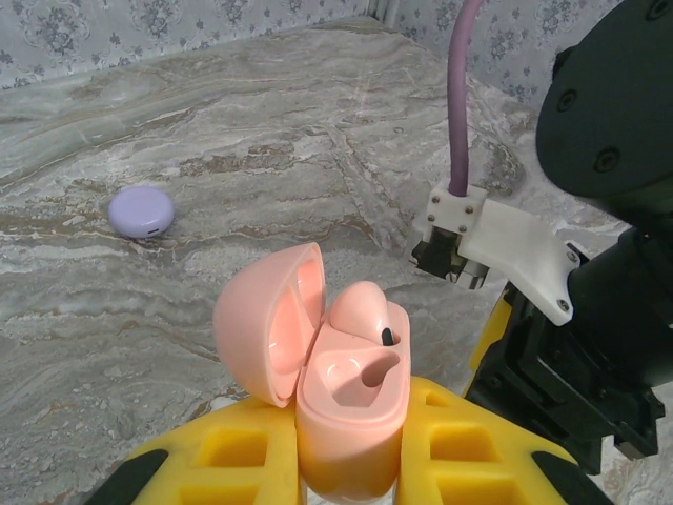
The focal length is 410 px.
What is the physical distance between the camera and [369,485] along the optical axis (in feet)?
0.24

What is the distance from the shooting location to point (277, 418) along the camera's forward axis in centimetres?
7.4

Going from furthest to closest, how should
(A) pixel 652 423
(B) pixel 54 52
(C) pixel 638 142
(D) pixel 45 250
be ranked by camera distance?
(B) pixel 54 52, (D) pixel 45 250, (A) pixel 652 423, (C) pixel 638 142

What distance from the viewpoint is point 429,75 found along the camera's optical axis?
616mm

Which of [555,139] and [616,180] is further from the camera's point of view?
[555,139]

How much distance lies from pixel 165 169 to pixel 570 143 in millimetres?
363

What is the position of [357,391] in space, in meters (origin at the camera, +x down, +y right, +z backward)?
(0.027, 0.003, -0.082)

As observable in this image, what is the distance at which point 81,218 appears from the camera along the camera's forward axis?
1.102 feet

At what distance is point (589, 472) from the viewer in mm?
171

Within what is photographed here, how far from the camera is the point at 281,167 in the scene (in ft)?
1.38

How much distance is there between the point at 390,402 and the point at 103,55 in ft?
1.92

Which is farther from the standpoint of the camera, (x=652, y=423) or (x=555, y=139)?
(x=652, y=423)

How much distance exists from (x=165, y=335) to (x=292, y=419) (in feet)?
0.79

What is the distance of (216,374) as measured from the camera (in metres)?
0.27

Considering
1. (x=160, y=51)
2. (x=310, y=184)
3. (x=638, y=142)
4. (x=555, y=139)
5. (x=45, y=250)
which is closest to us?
(x=638, y=142)

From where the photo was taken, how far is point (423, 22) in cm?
74.9

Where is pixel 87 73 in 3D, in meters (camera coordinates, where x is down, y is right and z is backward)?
(-0.206, -0.290, -0.466)

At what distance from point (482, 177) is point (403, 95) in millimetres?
176

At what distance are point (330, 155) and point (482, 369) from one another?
12.66 inches

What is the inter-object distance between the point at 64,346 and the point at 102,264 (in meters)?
0.07

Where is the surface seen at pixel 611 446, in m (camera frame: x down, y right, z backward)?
(0.137, 0.191, -0.289)

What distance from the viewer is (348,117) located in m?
0.50

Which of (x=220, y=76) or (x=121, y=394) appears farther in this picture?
(x=220, y=76)
